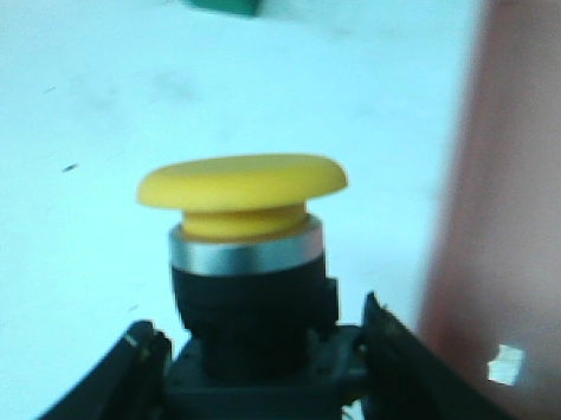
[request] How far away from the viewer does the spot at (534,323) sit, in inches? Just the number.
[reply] 11.5
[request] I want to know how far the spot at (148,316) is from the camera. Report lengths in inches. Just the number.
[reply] 13.6
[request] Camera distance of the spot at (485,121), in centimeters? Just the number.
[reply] 31.4
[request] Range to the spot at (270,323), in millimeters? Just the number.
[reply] 94
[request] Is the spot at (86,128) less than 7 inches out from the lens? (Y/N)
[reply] N
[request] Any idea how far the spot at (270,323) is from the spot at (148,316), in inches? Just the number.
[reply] 10.5
